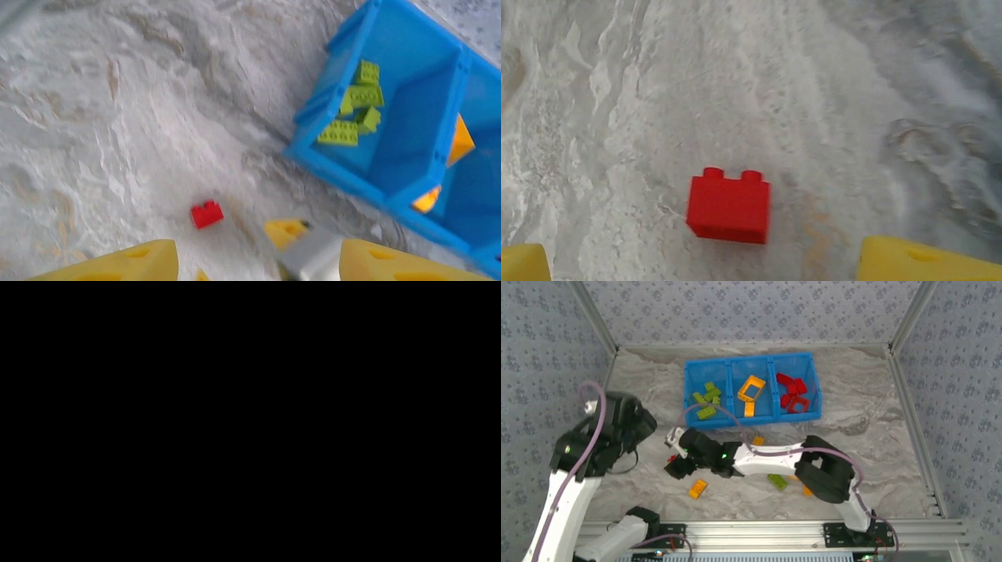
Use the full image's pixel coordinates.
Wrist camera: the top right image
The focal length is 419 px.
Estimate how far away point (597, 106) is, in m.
0.23
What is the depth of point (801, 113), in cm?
20.8
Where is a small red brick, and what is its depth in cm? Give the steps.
Pixel: (727, 206)
Opposite edges: (687, 201), (769, 208)
Apparent span = √((769 − 687)² + (208 − 201)²) = 82 px
Physical span ≈ 3.2 cm
Distance from the camera = focal length × physical span / apparent span = 419 × 3.2 / 82 = 16.4 cm
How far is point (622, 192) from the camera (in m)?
0.20
